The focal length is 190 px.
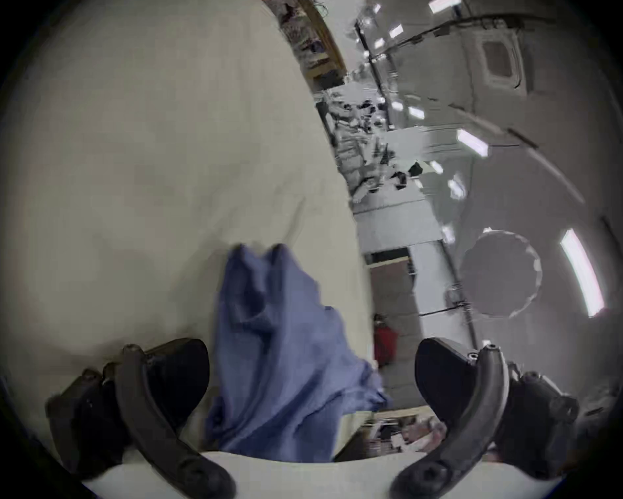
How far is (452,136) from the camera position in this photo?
4.101m

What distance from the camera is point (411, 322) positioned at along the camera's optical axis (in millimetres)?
1079

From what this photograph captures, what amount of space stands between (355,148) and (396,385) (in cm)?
423.7

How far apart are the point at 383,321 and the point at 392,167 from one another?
2.182 m

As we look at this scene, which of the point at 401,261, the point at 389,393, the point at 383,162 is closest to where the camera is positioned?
the point at 389,393

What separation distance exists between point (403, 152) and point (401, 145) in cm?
26.1

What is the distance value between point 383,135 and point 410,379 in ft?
19.421

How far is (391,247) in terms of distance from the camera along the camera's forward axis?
290.2cm

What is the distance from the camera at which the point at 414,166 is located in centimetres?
228.3

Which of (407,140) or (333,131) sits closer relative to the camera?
(333,131)

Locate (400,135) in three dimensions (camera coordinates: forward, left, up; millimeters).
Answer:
(4584, -2689, 3458)

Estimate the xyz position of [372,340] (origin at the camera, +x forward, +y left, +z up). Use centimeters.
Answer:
(103.5, -37.5, -56.1)

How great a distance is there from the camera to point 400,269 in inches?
55.73

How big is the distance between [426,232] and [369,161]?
180.1 centimetres

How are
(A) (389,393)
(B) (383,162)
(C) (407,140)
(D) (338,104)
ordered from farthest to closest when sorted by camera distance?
(C) (407,140), (D) (338,104), (B) (383,162), (A) (389,393)

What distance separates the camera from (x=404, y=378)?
84.7 centimetres

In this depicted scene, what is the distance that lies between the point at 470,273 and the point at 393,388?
49.24 inches

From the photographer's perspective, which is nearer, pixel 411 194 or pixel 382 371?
pixel 382 371

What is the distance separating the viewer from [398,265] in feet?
4.737

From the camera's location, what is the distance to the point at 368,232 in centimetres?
325.0

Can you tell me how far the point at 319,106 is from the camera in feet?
9.006

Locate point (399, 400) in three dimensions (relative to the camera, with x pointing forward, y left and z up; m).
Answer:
(0.770, -0.501, -0.874)

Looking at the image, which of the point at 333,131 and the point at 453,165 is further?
the point at 453,165
